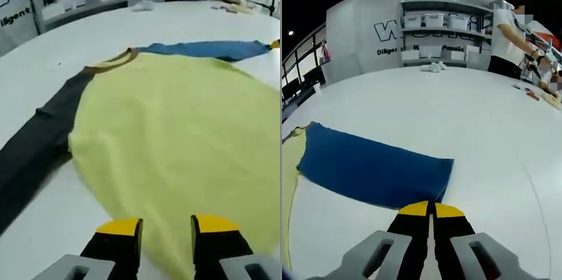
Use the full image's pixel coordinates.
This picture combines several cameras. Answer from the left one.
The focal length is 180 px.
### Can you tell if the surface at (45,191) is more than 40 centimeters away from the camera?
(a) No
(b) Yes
(a)

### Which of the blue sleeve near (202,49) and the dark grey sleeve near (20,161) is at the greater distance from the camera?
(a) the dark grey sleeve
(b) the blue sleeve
(b)

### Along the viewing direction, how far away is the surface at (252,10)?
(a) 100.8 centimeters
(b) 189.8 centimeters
(a)

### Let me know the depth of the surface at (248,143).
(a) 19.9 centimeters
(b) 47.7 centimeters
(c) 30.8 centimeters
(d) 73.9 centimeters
(a)

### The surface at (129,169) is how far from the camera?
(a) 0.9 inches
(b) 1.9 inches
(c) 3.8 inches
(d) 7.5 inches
(d)

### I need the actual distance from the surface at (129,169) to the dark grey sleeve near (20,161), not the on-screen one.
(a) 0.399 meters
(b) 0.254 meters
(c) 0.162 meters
(c)

